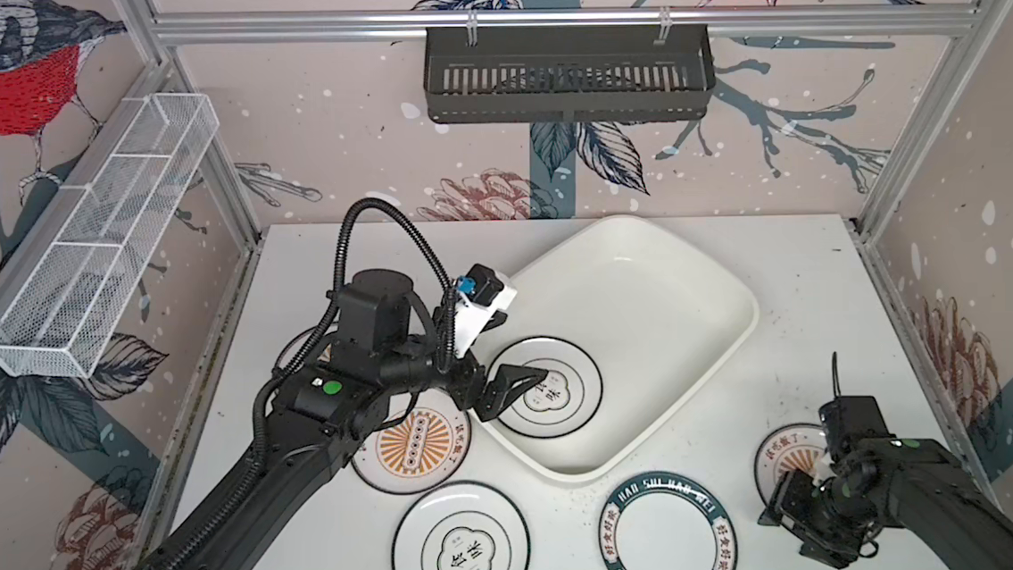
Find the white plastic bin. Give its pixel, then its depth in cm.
(662, 323), 109.4 cm
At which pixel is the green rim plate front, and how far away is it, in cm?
(668, 540), 86.1 cm
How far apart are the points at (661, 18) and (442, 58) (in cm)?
32.2
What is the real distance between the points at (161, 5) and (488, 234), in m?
0.64
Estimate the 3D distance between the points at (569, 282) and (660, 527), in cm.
40.5
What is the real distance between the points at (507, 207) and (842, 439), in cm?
73.2
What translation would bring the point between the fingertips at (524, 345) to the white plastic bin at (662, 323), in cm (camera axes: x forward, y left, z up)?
34.8, -23.3, 0.3
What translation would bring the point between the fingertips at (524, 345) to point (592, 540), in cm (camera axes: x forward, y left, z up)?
11.4, -9.0, -26.9
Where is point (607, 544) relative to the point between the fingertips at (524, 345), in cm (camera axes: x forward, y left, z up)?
10.3, -10.9, -27.1
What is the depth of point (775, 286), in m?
1.15
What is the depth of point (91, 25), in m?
0.86
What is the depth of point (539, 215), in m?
1.26
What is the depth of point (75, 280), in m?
0.75
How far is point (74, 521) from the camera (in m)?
0.81
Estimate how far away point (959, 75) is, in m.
1.00
